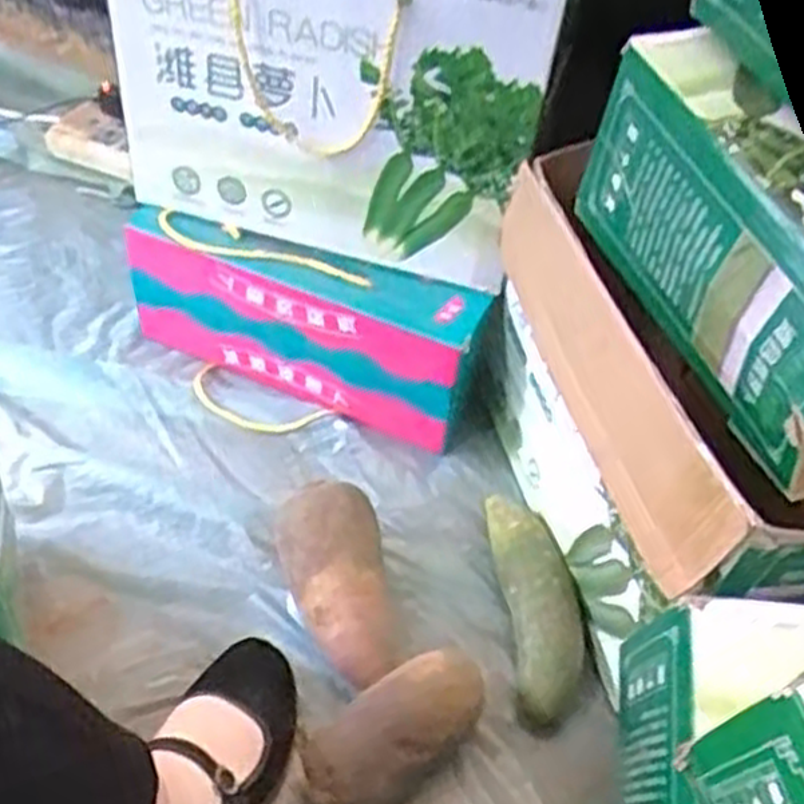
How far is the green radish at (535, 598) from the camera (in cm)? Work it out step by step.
Opposite edges: (510, 498), (552, 728)
Physical size ≈ 19.2 cm
Apparent size = √((552 - 510)² + (728 - 498)²) = 234 px
Focal length ≈ 980 px
Depth = focal length · physical size / apparent size = 980 · 19.2 / 234 = 80.4 cm
